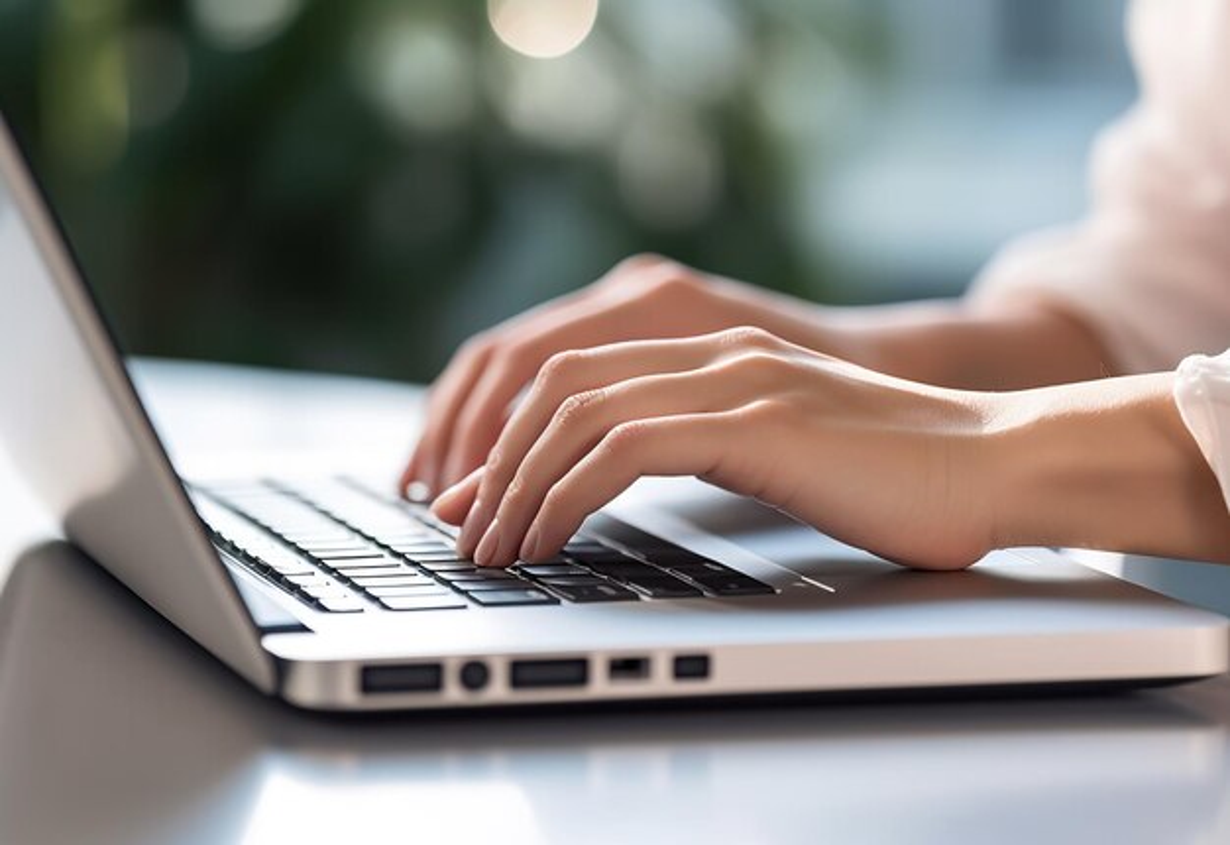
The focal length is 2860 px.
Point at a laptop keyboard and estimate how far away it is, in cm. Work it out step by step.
Pixel: (427, 563)
Edges: (203, 519), (773, 590)
Size in pixels = √((773 - 203)² + (590 - 519)²) = 574 px
Actual size ≈ 15.5 cm
Depth = focal length × actual size / size in pixels = 2860 × 15.5 / 574 = 77.2 cm
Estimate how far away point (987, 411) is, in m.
0.78
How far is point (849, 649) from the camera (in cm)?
66.8
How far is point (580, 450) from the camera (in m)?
0.75
